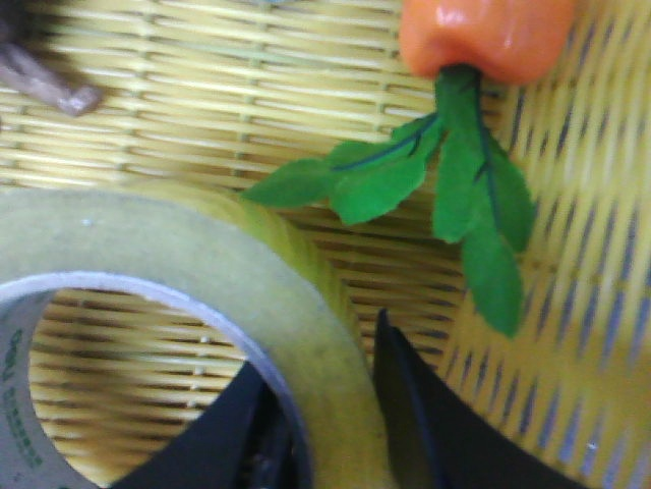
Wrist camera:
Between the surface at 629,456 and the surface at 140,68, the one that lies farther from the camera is the surface at 140,68.
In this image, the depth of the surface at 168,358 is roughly 0.16 metres.
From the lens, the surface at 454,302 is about 0.16 metres away.
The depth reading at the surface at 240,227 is 0.09 metres.
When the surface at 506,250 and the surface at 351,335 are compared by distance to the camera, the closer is the surface at 351,335.
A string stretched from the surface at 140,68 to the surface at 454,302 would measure 0.12 metres.
